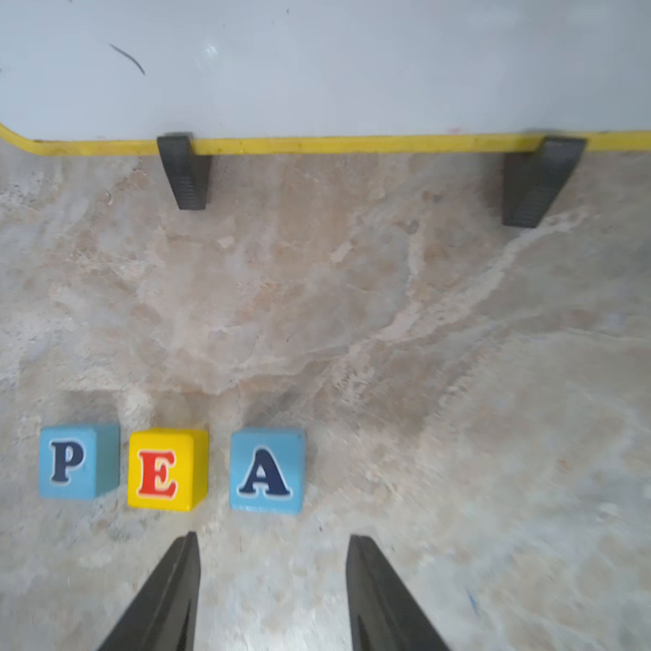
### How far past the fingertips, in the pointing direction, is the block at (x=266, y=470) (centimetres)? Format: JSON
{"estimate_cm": 4.8}

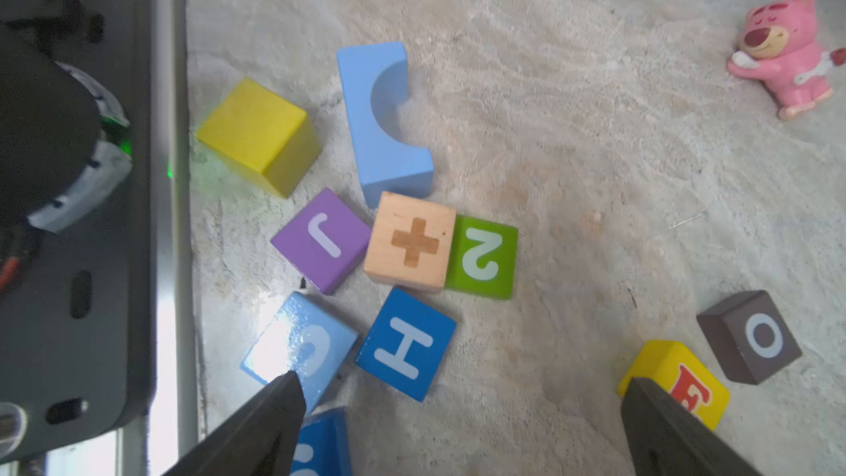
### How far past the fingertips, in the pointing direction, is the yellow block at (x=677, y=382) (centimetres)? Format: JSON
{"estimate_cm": 2.8}

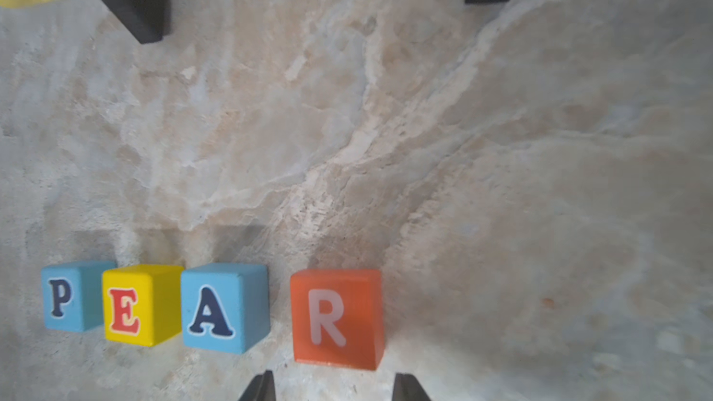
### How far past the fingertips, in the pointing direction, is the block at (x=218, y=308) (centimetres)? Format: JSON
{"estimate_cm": 3.2}

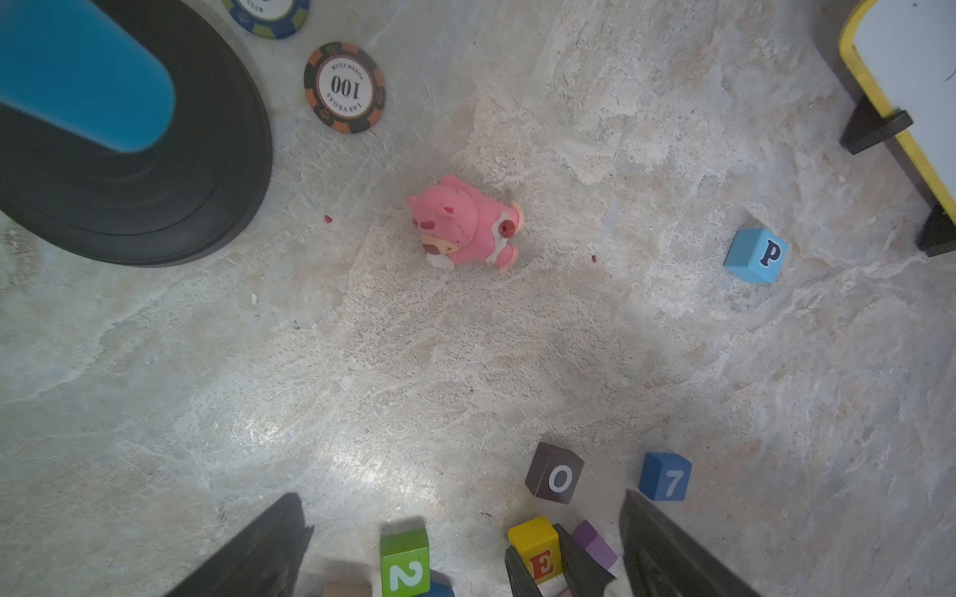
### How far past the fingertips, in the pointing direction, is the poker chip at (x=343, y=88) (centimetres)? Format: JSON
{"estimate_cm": 13.6}

